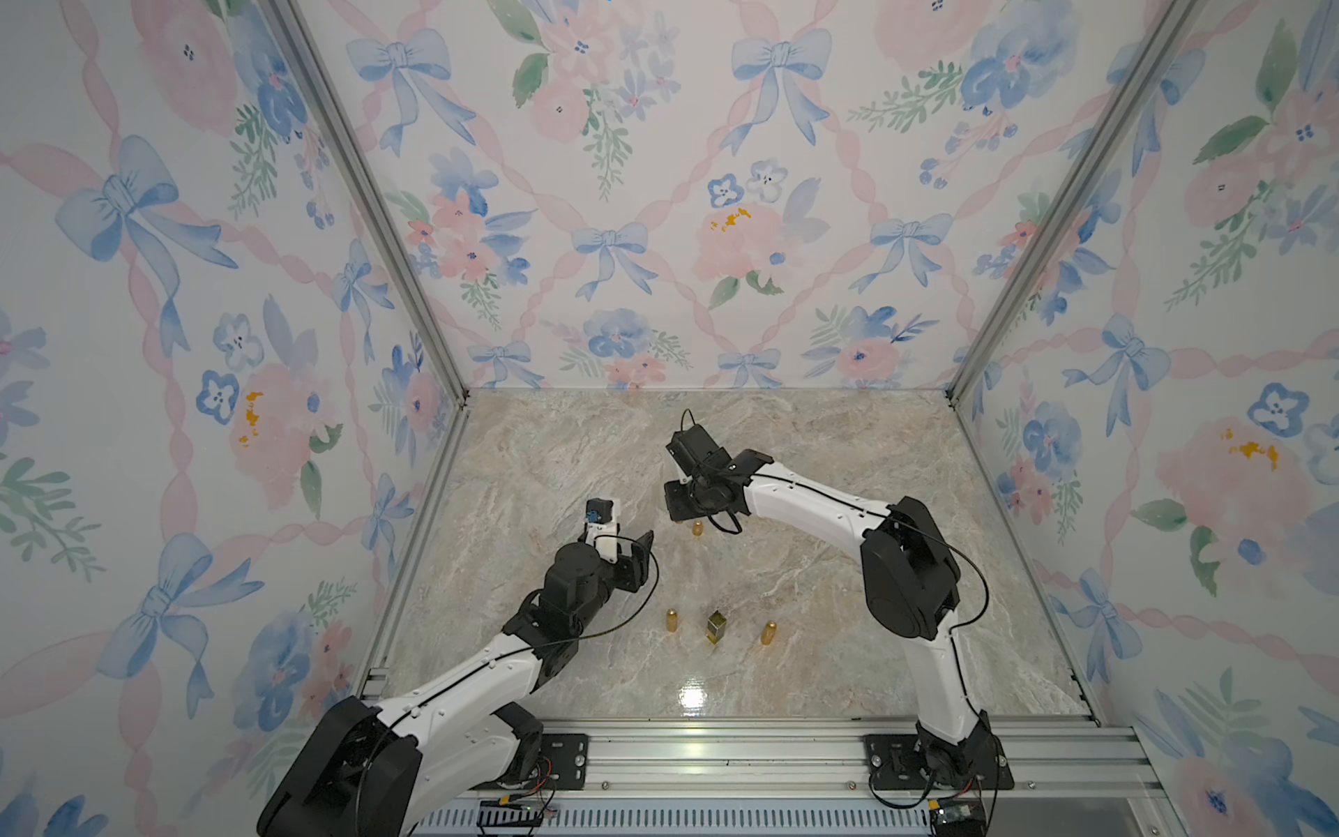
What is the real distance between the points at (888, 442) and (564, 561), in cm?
79.6
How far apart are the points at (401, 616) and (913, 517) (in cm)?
85.4
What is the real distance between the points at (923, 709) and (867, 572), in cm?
24.5
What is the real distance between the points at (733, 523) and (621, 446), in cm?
41.5
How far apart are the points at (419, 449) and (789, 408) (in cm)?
82.0
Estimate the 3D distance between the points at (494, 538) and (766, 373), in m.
0.704
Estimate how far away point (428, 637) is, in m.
0.873
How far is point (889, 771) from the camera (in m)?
0.746
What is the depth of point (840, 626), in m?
0.892
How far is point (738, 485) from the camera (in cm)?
67.1
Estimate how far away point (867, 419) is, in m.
1.186
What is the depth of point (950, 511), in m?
1.033
